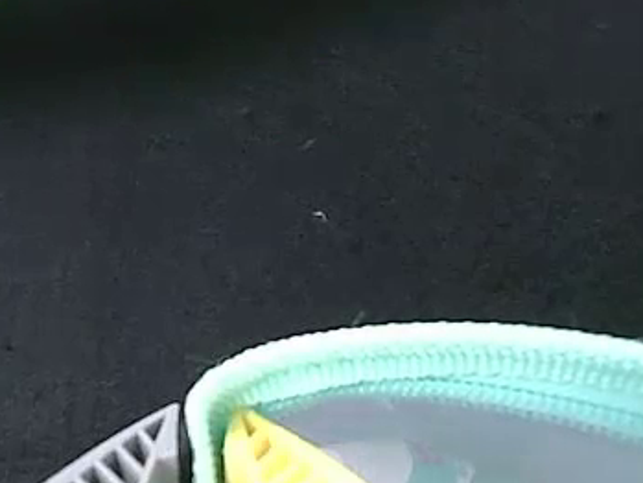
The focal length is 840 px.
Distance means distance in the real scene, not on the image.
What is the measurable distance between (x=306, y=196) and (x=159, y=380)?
0.09m

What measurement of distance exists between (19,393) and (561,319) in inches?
7.62

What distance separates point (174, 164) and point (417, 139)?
3.75 inches

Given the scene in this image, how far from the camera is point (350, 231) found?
0.32 meters

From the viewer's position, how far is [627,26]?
1.154ft

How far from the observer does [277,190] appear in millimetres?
325

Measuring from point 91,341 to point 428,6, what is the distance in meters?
0.19

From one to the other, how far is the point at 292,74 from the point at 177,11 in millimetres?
60

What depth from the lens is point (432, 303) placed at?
30.4 centimetres

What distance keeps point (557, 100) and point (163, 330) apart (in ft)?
0.57

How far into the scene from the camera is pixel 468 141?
1.088 ft

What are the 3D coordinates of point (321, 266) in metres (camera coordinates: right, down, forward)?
(0.000, 0.009, 0.311)

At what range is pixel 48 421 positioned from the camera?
286mm

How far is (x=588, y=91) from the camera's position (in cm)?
34.0

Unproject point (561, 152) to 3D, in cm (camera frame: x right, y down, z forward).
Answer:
(8.9, -3.3, 32.9)

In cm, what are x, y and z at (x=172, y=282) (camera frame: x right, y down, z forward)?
(-5.6, 1.5, 30.8)

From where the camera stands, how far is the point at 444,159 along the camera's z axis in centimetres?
32.9

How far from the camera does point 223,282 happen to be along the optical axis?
30.8cm
